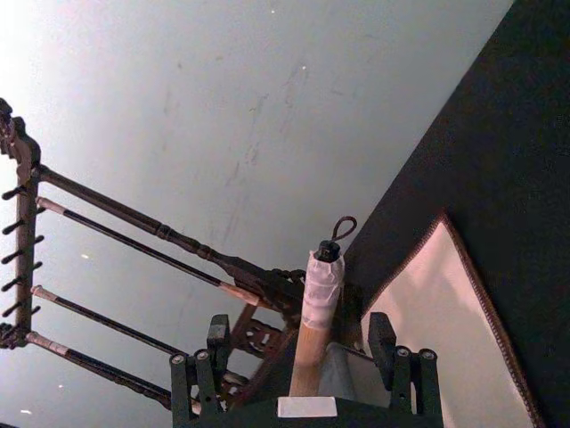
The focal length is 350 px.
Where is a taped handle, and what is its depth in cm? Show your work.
Location: (320, 289)
Endpoints: (303, 302), (334, 309)
Size in pixels = sqrt((334 - 303)**2 + (309 - 302)**2) = 32 px
Physical size ~ 1.3 cm
Depth = focal length * physical size / size in pixels = 350 * 1.3 / 32 = 14.2 cm
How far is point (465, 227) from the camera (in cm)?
24.3
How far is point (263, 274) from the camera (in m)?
0.324
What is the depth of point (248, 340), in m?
0.366
